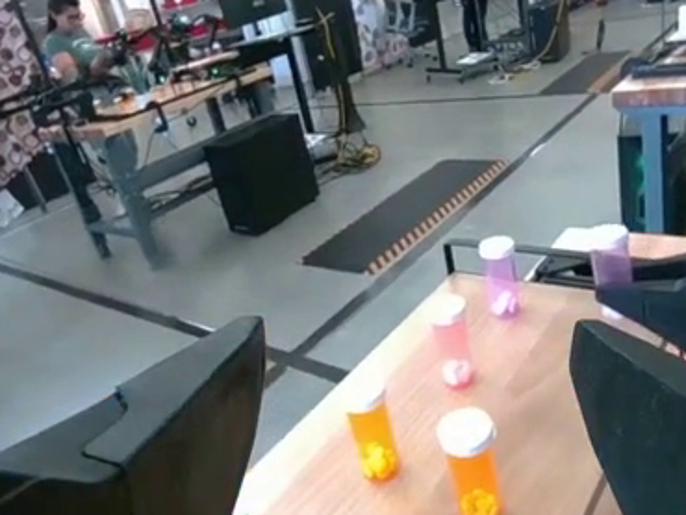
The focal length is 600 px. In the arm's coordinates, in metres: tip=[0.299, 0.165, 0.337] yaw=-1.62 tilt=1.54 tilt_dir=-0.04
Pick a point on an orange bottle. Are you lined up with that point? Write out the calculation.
Orange bottle: pixel (466, 425)
Where the gripper would land if it went straight down: below the image
Gap right in the image ~ 0.005 m
Gap up in the image ~ 0.148 m
Image right, in the arm's axes = (cos(yaw), sin(yaw)) = (cos(-1.62), sin(-1.62)) = (-0.049, -0.999)
Image up, in the arm's axes = (-sin(yaw), cos(yaw)) = (0.999, -0.049)
Move = gap right * image right + gap up * image up = 0.005 * (-0.049, -0.999) + 0.148 * (0.999, -0.049) = (0.148, -0.012) m
Goal = tip + move = (0.299, 0.165) + (0.148, -0.012) = (0.447, 0.153) m
Distance to move = sqrt(0.148**2 + (-0.012)**2) = 0.148 m
Lined up (within 0.02 m)? 0.148 >= 0.02, so no
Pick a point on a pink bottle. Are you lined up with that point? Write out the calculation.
Pink bottle: pixel (497, 247)
Where the gripper would land if it went straight down: below the image
Gap right in the image ~ 0.056 m
Gap up in the image ~ 0.337 m
Image right, in the arm's axes = (cos(yaw), sin(yaw)) = (cos(-1.62), sin(-1.62)) = (-0.049, -0.999)
Image up, in the arm's axes = (-sin(yaw), cos(yaw)) = (0.999, -0.049)
Move = gap right * image right + gap up * image up = 0.056 * (-0.049, -0.999) + 0.337 * (0.999, -0.049) = (0.334, -0.072) m
Goal = tip + move = (0.299, 0.165) + (0.334, -0.072) = (0.633, 0.093) m
Distance to move = sqrt(0.334**2 + (-0.072)**2) = 0.342 m
Lined up (within 0.02 m)? 0.342 >= 0.02, so no
